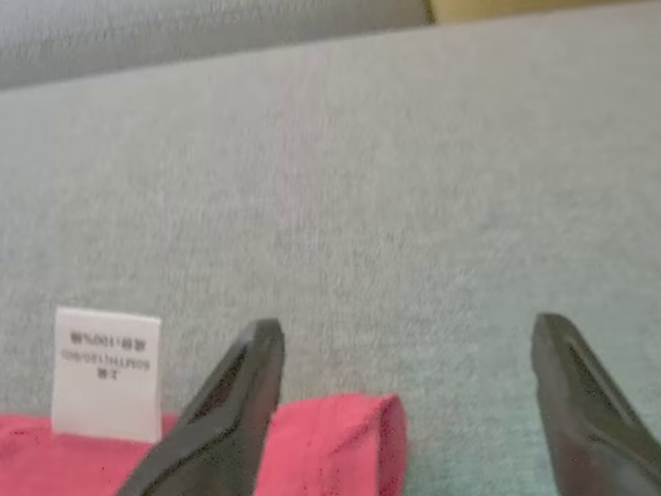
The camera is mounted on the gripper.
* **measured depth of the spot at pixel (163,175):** 9.6 in
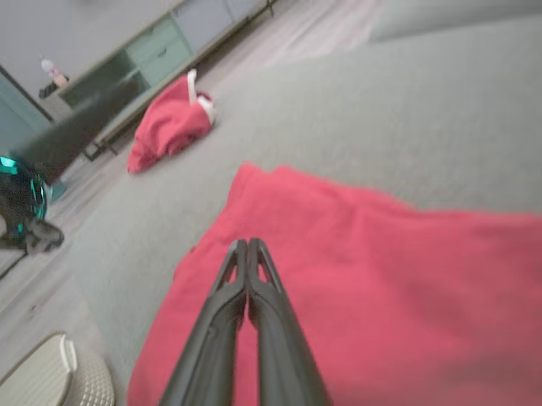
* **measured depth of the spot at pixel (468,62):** 9.7 in
